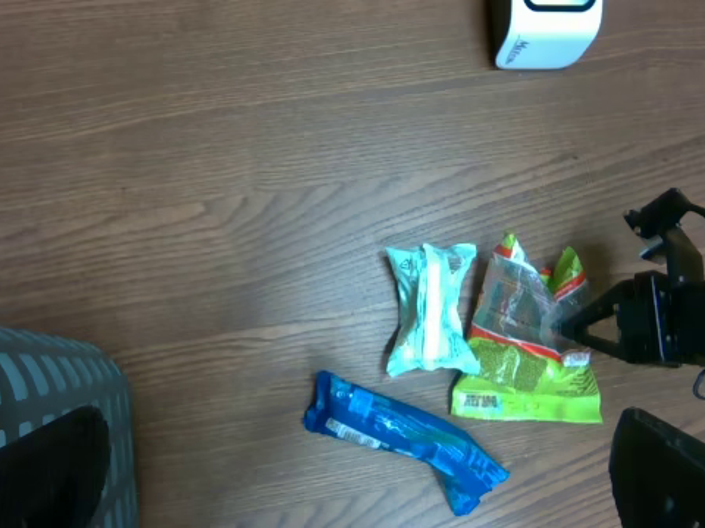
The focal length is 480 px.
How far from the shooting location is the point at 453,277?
41.9cm

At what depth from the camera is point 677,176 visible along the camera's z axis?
49.9 cm

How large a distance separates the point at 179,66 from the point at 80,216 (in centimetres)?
17.2

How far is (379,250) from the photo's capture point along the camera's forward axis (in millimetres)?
458

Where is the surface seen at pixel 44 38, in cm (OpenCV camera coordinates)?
(-29.5, -21.6, 45.4)

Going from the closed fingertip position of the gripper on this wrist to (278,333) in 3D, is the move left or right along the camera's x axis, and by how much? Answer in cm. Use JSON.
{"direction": "left", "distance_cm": 6.7}

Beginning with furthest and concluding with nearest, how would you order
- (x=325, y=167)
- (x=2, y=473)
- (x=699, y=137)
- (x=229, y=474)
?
(x=699, y=137), (x=325, y=167), (x=229, y=474), (x=2, y=473)

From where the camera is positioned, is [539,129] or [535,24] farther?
[539,129]

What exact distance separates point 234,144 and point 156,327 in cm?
18.6

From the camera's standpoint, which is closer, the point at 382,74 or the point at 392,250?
the point at 392,250

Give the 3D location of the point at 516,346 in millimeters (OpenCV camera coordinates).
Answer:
(149, 75, 432)

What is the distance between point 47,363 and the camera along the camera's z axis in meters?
0.257

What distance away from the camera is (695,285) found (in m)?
0.346

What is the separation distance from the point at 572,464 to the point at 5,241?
0.563 meters

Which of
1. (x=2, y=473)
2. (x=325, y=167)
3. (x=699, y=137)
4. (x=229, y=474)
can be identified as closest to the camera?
(x=2, y=473)

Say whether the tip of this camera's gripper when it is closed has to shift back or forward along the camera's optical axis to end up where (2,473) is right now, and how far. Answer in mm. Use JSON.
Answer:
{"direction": "back", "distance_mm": 27}

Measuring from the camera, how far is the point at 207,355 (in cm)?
42.9

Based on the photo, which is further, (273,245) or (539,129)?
(539,129)

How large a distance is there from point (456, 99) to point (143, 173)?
316 millimetres

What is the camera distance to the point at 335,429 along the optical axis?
40.4cm

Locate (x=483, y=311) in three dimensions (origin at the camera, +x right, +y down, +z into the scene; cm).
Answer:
(12.3, 4.5, 44.5)

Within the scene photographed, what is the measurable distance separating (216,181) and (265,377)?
189 millimetres

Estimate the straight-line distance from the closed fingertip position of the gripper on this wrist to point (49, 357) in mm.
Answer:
240

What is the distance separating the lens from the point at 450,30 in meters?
0.497

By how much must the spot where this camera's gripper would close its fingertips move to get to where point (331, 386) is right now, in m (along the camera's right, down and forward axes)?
(-0.017, 0.070, 0.310)

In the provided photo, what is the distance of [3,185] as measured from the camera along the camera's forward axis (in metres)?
0.432

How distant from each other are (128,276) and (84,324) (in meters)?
0.056
